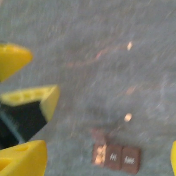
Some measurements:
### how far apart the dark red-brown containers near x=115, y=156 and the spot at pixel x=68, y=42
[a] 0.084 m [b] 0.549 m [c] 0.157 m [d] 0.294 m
[d] 0.294 m

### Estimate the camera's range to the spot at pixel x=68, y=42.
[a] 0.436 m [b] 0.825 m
[a] 0.436 m

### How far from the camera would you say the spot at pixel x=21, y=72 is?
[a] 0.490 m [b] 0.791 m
[a] 0.490 m

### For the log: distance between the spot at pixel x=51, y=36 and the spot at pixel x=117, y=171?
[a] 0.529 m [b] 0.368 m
[b] 0.368 m

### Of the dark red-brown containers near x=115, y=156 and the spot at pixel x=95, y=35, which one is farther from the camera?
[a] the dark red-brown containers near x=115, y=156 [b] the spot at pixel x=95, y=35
[b] the spot at pixel x=95, y=35

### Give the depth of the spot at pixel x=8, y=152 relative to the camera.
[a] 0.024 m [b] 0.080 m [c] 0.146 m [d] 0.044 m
[b] 0.080 m

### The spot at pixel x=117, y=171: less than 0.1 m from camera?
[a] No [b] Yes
[a] No

